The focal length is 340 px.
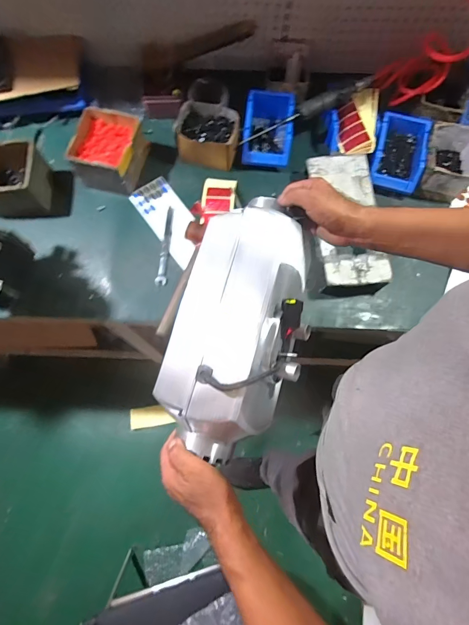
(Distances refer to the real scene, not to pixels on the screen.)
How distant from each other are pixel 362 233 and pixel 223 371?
28.3cm

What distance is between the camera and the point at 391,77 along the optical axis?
2.725ft

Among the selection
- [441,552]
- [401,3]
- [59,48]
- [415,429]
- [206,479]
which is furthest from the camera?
[59,48]

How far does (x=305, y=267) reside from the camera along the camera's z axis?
1.731 ft

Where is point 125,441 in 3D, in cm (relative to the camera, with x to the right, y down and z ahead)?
(-46.3, 55.0, 144.0)

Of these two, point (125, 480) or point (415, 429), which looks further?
point (125, 480)

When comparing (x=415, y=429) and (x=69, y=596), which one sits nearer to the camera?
(x=415, y=429)

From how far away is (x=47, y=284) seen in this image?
77.6cm

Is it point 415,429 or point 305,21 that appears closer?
point 415,429

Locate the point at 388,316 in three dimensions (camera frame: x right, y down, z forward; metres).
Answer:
(0.351, 0.008, 0.769)

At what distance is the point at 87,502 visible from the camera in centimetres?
138.1

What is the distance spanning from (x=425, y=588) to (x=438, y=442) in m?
0.075

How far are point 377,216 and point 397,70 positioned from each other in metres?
0.639

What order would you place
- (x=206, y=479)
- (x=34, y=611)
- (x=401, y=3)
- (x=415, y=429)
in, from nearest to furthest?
(x=415, y=429), (x=206, y=479), (x=401, y=3), (x=34, y=611)

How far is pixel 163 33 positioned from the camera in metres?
0.866

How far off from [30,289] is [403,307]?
847 millimetres

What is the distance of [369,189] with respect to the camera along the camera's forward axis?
802 millimetres

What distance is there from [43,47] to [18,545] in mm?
1688

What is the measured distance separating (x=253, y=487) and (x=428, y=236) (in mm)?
1121

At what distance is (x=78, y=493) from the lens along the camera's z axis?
1.384 metres

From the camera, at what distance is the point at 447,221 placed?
0.418 m

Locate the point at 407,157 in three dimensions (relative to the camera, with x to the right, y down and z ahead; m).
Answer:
(0.451, -0.402, 0.878)

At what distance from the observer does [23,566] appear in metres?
1.266
